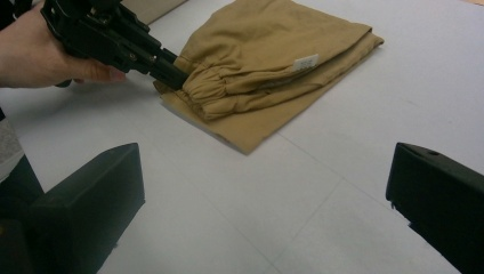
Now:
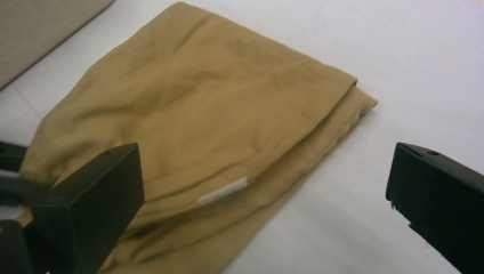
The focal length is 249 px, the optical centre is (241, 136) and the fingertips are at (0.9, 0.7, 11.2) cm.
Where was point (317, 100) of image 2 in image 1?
[349, 36]
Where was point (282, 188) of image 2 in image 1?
[330, 77]
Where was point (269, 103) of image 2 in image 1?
[319, 40]
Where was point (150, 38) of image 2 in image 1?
[246, 2]
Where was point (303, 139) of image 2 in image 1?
[342, 52]
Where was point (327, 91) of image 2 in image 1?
[353, 33]
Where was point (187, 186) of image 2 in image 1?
[281, 66]
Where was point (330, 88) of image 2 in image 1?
[355, 31]
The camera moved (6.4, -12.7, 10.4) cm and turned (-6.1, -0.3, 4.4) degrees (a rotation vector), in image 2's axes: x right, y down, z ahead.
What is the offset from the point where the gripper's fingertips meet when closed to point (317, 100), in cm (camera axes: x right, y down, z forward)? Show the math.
Match in image 1: (349, 36)
Lens distortion: small
Corrected for the turn = (349, 36) rotated by (6.1, 0.3, -4.4) degrees = (347, -5)
Disparity in y = -5 - 100 = -105 px
Pixels from centre = -5 - 136 = -141 px
Depth = (focal length * move down - pixels from centre * move ahead) / disparity = (249 * (-12.7) - (-141) * 10.4) / (-105) = (-3162.3 - (-1466.4)) / (-105) = -1695.9 / (-105) = 16.2 cm
Right of the camera = (x - centre x) * depth / focal length = (317 - 241) * 16.2 / 249 = 4.9 cm
Down from the camera = (y - centre y) * depth / focal length = (100 - 136) * 16.2 / 249 = -2.3 cm
Offset = (right, down, depth) - fingertips = (4.9, -2.3, 16.2) - (0.9, 0.7, 11.2) = (4.0, -3.0, 5.0) cm
If I closed now, would that point be between the fingertips? no
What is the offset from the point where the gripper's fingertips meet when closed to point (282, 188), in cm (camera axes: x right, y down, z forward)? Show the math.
Match in image 1: (330, 77)
Lens distortion: small
Corrected for the turn = (330, 77) rotated by (6.1, 0.3, -4.4) degrees = (328, 41)
Disparity in y = 41 - 188 = -147 px
Pixels from centre = 41 - 136 = -95 px
Depth = (focal length * move down - pixels from centre * move ahead) / disparity = (249 * (-12.7) - (-95) * 10.4) / (-147) = (-3162.3 - (-988)) / (-147) = -2174.3 / (-147) = 14.8 cm
Right of the camera = (x - centre x) * depth / focal length = (282 - 241) * 14.8 / 249 = 2.4 cm
Down from the camera = (y - centre y) * depth / focal length = (188 - 136) * 14.8 / 249 = 3.1 cm
Offset = (right, down, depth) - fingertips = (2.4, 3.1, 14.8) - (0.9, 0.7, 11.2) = (1.5, 2.4, 3.6) cm
If I closed now, would that point be between the fingertips? no
